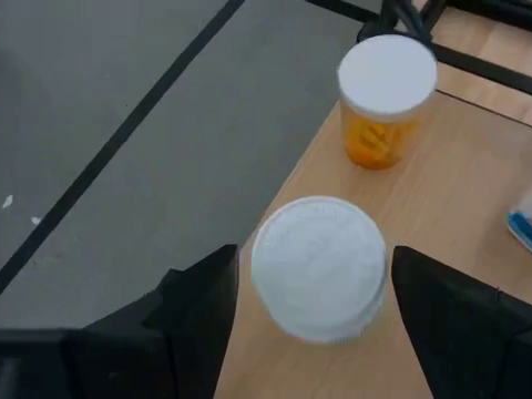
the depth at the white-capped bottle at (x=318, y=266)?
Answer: 109 mm.
